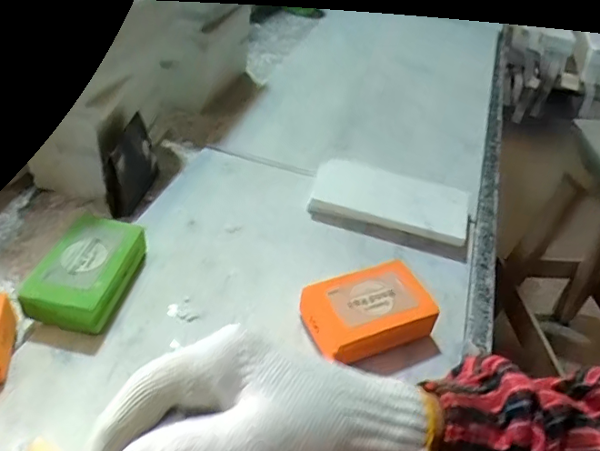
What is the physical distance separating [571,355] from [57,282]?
1.504 meters

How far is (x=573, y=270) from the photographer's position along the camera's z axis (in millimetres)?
1438

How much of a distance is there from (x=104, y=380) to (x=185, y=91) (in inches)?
19.29

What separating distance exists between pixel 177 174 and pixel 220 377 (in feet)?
1.192

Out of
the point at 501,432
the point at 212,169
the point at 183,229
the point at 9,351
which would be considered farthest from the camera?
the point at 212,169

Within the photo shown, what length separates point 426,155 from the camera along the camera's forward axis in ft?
2.584

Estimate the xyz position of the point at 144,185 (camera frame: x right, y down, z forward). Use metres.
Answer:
(-0.158, -0.041, 0.526)

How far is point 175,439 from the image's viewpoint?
0.696 ft

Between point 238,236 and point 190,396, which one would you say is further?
point 238,236

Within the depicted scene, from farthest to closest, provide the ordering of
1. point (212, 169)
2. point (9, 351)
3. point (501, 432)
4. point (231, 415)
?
point (212, 169) → point (9, 351) → point (501, 432) → point (231, 415)

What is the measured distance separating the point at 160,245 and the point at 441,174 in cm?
49.0

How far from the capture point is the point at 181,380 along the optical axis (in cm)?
22.7

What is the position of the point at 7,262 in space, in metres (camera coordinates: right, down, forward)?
(-0.249, 0.031, 0.442)

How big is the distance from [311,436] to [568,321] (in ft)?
5.353

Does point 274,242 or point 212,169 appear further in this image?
point 212,169

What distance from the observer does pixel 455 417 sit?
9.56 inches

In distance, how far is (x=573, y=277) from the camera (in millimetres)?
1462

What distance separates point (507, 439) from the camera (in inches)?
9.50

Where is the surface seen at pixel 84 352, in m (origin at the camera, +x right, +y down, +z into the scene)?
(-0.155, 0.091, 0.373)

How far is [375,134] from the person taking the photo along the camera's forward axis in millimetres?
841

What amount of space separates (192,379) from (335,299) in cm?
18.7

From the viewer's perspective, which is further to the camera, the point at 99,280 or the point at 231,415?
the point at 99,280

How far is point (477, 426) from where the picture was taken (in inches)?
9.54
